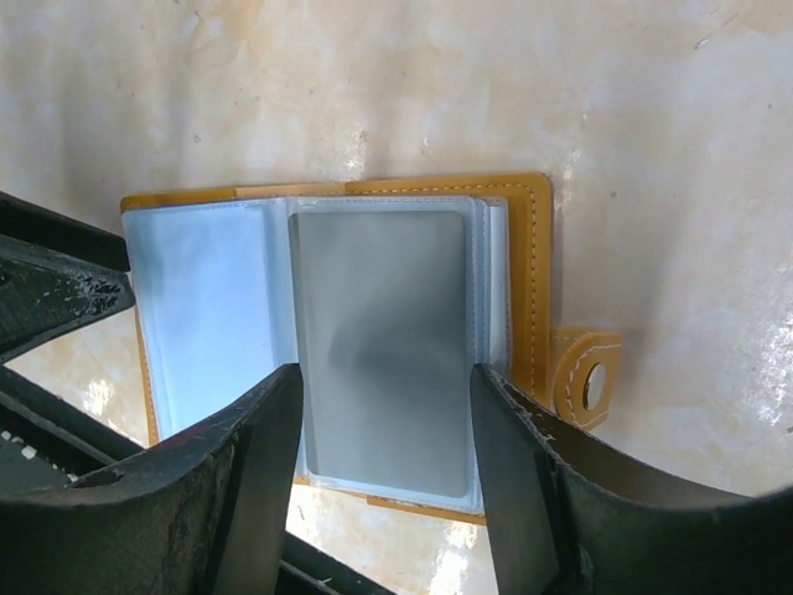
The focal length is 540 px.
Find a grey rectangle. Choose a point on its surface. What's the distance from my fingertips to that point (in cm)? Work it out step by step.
Where the fingertips would meet: at (386, 375), depth ≈ 14.9 cm
Grey rectangle: at (376, 260), depth ≈ 15.7 cm
Ahead = object depth − fingertip depth = 15.7 − 14.9 = 0.8 cm
Right of the fingertips ≈ -0.3 cm
Down from the fingertips ≈ -3.2 cm
Distance = √(ahead² + right² + down²) = √(0.8² + (-0.3)² + (-3.2)²) = 3.3 cm
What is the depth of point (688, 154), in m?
0.125
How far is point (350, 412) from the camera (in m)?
0.169
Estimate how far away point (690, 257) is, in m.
0.129
